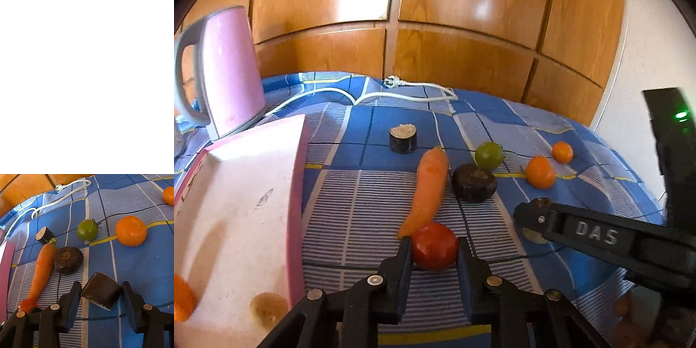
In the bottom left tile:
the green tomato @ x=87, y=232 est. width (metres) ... 0.032
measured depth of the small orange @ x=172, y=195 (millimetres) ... 158
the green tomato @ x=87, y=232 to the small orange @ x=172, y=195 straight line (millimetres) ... 156
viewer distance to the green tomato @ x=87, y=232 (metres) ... 0.171
